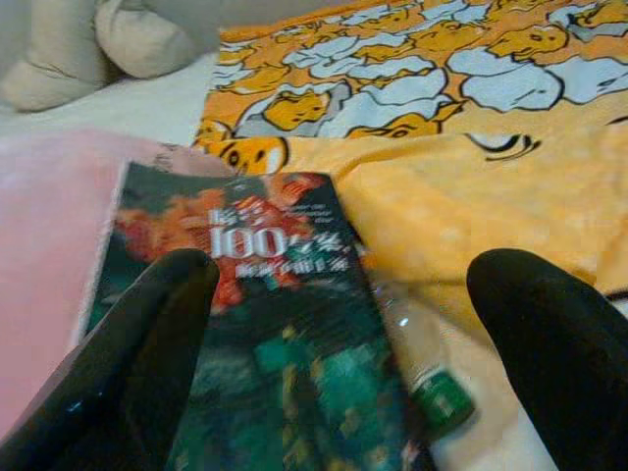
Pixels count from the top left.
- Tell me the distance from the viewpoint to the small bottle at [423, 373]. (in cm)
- About 21.0 centimetres
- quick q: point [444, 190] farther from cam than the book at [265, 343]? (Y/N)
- Y
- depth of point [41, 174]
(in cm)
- About 24.8 centimetres
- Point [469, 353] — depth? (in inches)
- About 9.0 inches
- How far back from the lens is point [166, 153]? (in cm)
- About 32.5 centimetres
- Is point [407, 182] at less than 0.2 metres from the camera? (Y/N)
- N
